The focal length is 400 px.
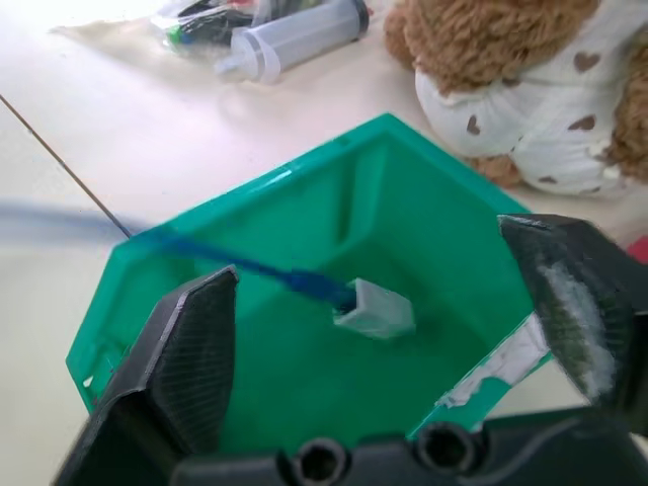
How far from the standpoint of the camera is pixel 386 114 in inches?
7.70

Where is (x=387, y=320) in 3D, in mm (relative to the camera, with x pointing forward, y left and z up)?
(189, -33, -37)

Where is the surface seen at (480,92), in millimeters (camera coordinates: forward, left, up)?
(219, -89, 83)

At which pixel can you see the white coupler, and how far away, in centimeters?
[376,311], 18.3 centimeters

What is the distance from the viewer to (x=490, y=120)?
229 millimetres

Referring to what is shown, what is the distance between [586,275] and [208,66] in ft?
1.280

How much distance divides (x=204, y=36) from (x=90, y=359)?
0.322 m

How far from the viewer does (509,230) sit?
98 millimetres

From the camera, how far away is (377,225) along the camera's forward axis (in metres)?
0.230

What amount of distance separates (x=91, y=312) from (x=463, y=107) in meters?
0.218

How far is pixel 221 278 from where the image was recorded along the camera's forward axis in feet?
0.315

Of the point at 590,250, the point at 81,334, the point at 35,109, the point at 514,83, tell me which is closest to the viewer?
the point at 590,250

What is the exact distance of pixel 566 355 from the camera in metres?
0.078

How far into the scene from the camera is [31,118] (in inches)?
12.51

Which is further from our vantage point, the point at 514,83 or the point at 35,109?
the point at 35,109

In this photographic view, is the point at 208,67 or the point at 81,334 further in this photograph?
the point at 208,67

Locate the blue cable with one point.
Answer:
[253,269]

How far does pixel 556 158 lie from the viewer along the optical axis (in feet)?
0.761

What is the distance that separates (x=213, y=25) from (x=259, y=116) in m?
0.104
